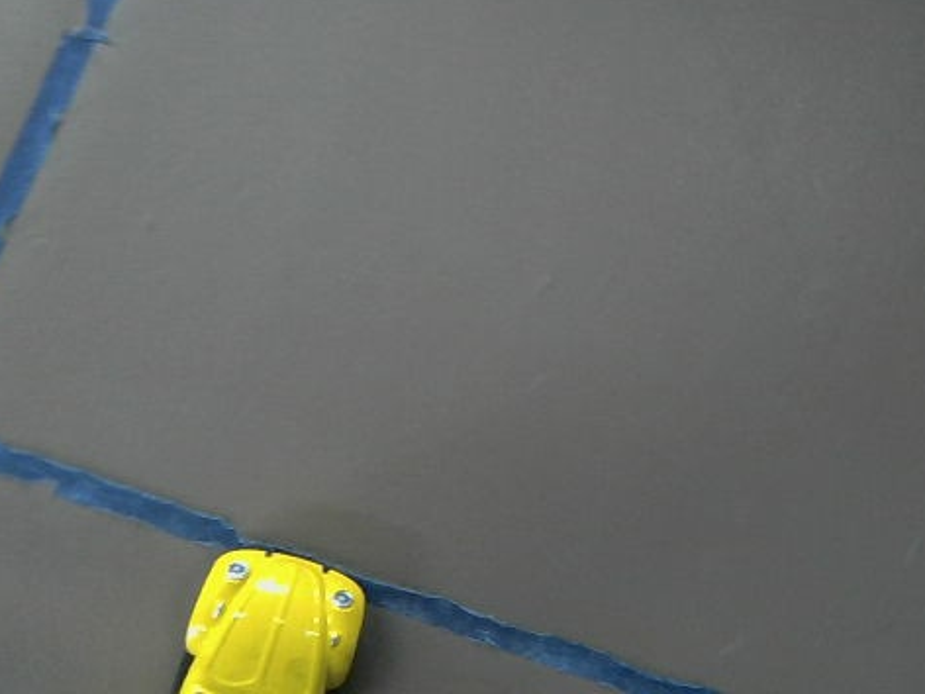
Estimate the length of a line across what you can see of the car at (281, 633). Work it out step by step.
True span ≈ 4.6 cm
Endpoints: (192, 613), (353, 650)
Apparent span = √((353 − 192)² + (650 − 613)²) = 165 px
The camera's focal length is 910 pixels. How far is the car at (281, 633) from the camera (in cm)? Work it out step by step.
Distance from the camera = focal length × true span / apparent span = 910 × 4.6 / 165 = 25.4 cm
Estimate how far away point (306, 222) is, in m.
0.280
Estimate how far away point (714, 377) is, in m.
0.296
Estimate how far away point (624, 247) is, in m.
0.293
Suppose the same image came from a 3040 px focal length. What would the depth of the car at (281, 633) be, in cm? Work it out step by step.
Distance from the camera = focal length × true span / apparent span = 3040 × 4.6 / 165 = 84.8 cm
